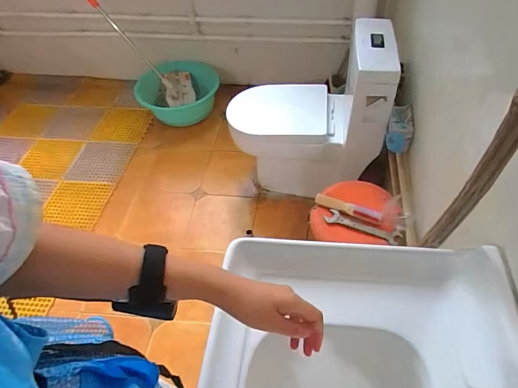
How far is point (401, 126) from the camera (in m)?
1.166
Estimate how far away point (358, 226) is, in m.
1.013
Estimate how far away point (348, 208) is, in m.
1.036
